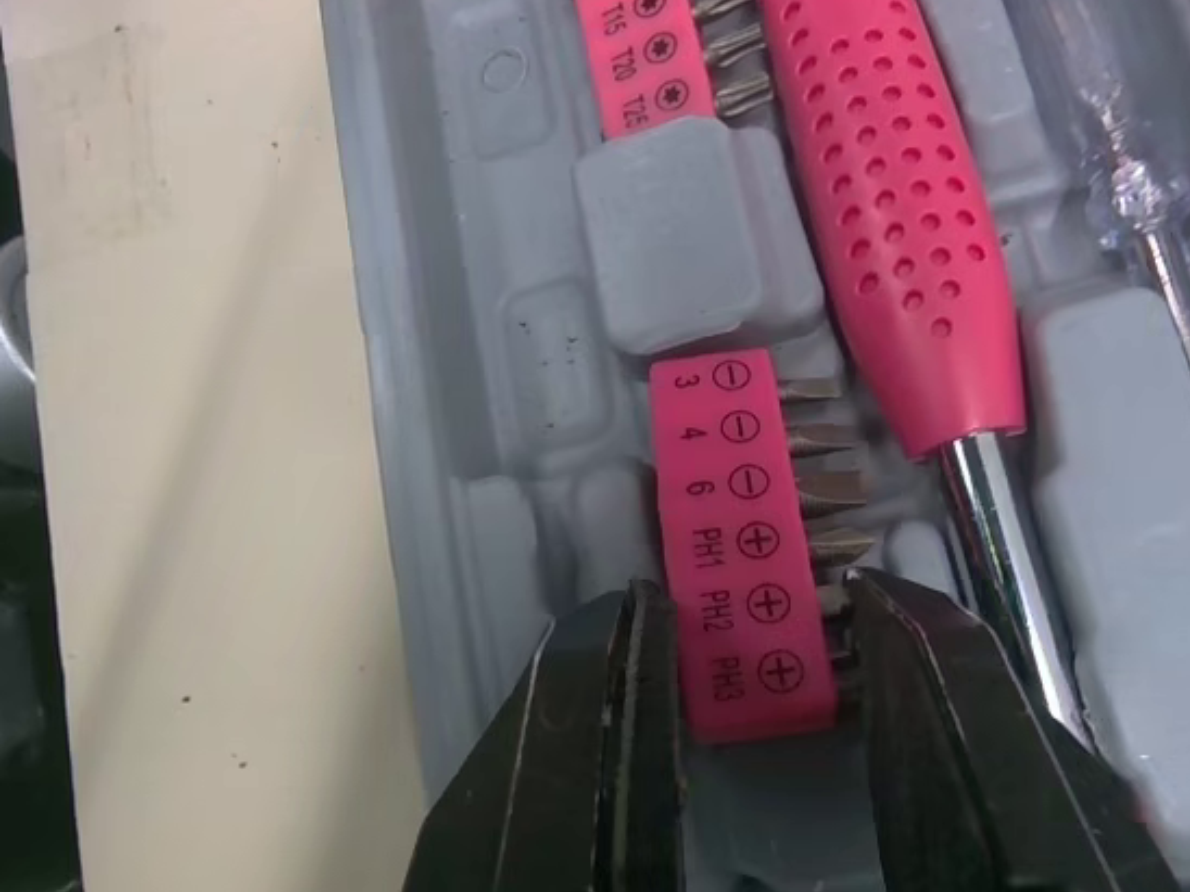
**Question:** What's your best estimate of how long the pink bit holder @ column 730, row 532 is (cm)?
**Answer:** Roughly 4.7cm.

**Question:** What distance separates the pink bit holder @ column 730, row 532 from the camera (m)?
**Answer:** Around 0.102m.

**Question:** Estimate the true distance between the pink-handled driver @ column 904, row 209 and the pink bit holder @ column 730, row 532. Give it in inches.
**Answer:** Estimated: 1.8in.

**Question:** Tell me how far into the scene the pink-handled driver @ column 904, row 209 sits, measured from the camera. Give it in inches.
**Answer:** Approximately 4.1in.

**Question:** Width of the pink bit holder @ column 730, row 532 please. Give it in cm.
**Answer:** Roughly 1.7cm.

